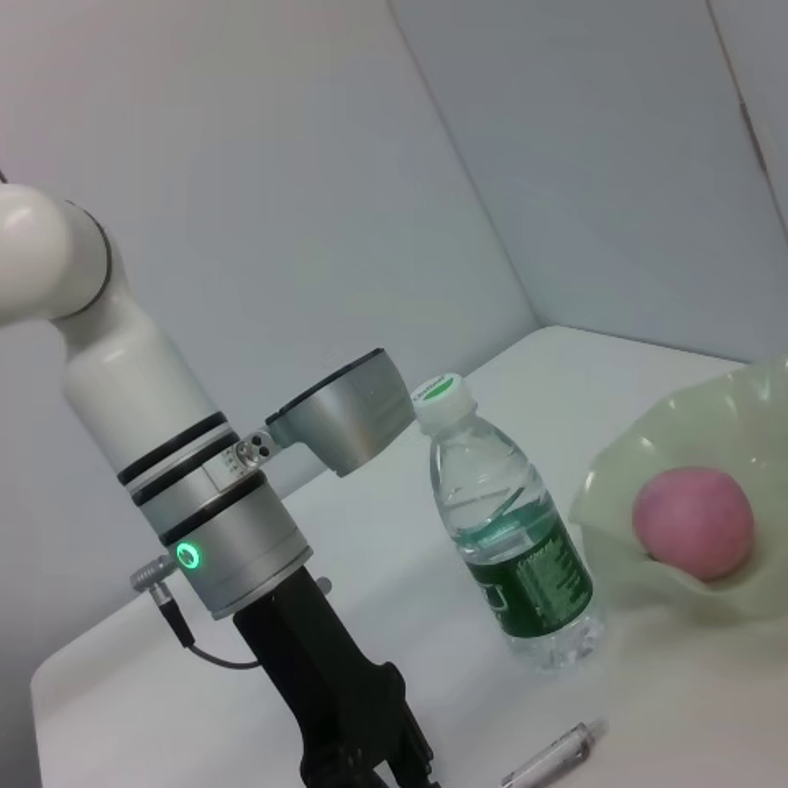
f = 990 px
Q: In a swap of the bottle seen at (514,550) and the pink peach, is the bottle seen at (514,550)'s trip across the image toward the right or left?
A: right
Q: If the camera were centred on the bottle seen at (514,550) and should pan to centre the pink peach, which pan direction would be an error, left or right?
A: left
